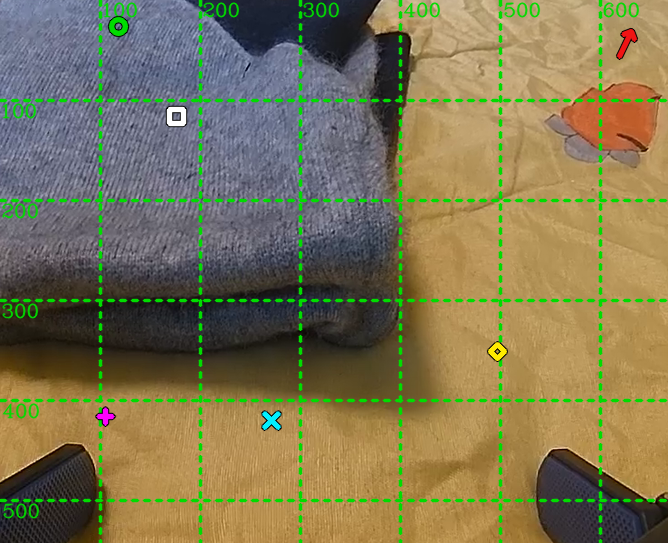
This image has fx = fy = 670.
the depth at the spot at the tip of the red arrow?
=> It's 406 mm away.
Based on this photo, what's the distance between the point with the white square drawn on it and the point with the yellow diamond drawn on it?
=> The distance is about 137 mm.
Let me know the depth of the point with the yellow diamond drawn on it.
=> Roughly 176 mm from the viewpoint.
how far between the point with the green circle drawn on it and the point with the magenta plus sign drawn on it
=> About 180 mm.
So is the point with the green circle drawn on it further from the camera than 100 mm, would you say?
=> Yes
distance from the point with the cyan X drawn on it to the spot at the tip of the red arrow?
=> Somewhere around 386 mm.
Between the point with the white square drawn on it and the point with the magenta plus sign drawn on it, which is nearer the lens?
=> The point with the magenta plus sign drawn on it sits closer.
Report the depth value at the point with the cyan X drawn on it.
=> About 156 mm from the camera.
